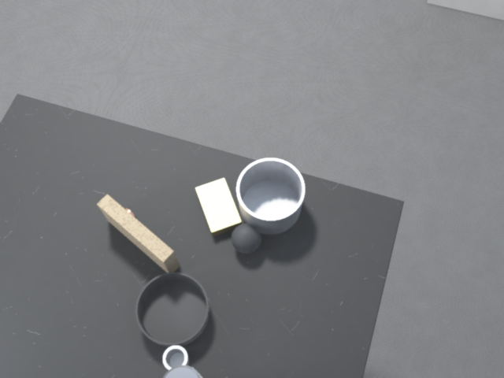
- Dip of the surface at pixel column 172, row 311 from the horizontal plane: 0 degrees
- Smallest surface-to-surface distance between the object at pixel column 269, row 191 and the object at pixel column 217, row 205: 0.006 m
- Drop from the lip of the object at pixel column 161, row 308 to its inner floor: 0.035 m
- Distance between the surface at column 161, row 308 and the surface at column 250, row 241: 0.206 m
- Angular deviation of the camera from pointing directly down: 24 degrees
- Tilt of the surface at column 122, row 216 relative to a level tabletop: 0 degrees
